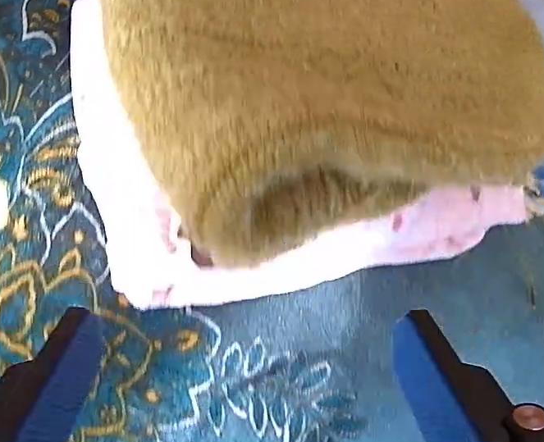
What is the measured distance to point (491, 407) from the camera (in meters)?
0.079

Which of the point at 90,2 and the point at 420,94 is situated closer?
the point at 420,94

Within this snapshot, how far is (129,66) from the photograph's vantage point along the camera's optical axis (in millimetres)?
141

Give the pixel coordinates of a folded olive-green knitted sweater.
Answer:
[317,61]

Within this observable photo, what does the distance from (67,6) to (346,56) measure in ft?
0.820

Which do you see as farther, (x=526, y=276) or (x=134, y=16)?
(x=526, y=276)

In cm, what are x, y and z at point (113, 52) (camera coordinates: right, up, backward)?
(-5.0, 5.3, -14.7)

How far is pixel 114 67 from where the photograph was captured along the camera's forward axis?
14.4 cm

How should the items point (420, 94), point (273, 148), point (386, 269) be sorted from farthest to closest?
1. point (386, 269)
2. point (420, 94)
3. point (273, 148)

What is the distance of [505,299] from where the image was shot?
37.6cm

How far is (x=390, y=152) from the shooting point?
14.5 centimetres

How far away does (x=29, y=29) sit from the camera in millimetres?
309

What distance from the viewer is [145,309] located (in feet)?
0.878

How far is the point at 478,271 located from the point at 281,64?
0.289 metres

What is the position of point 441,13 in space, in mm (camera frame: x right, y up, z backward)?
(97, 115, -257)

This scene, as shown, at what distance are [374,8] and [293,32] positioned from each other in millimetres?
74

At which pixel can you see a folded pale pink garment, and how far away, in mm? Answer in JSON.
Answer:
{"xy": [305, 270], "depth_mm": 277}

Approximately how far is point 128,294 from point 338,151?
162mm

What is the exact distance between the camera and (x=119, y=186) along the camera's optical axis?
0.244 metres
